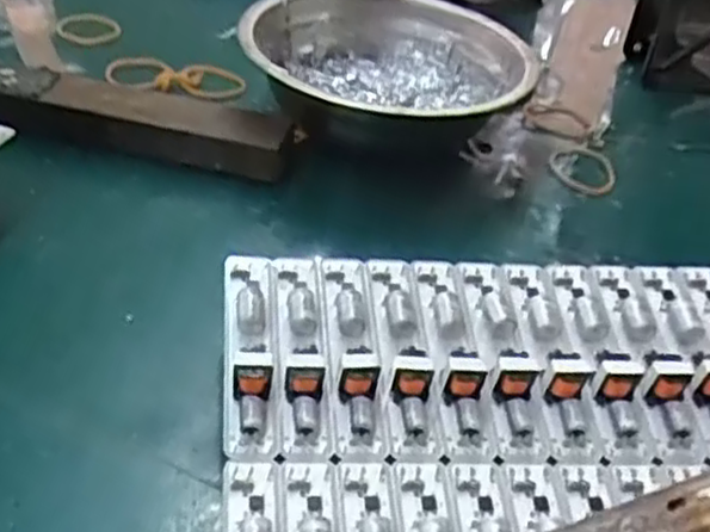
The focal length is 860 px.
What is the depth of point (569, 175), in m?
0.38
